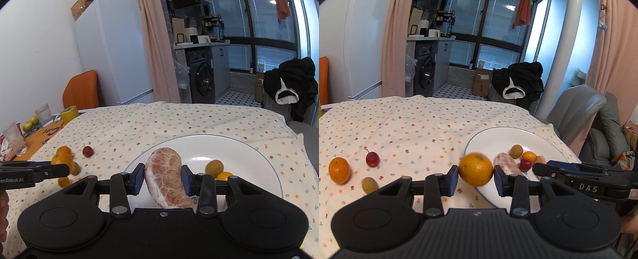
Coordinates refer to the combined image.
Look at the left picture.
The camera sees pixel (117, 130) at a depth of 381 millimetres.
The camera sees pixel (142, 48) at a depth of 1027 millimetres.
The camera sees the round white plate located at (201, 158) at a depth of 224 millimetres.
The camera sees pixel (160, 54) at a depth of 1108 millimetres.
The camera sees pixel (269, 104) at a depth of 859 millimetres.
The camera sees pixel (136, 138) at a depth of 324 millimetres.
